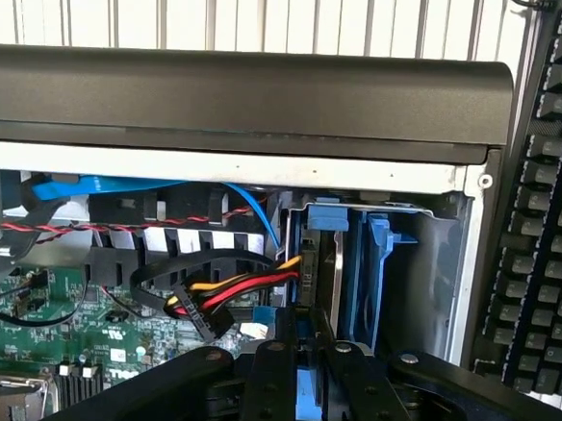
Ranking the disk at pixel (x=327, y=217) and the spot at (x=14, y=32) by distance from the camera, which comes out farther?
the spot at (x=14, y=32)

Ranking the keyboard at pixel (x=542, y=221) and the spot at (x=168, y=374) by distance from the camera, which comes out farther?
the keyboard at pixel (x=542, y=221)

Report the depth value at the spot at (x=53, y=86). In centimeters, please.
around 14.0 centimeters

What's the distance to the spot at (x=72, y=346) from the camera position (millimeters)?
around 328 millimeters

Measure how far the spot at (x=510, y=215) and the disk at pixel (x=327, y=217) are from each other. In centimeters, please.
around 20.3 centimeters

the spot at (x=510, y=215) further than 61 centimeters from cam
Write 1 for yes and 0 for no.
0

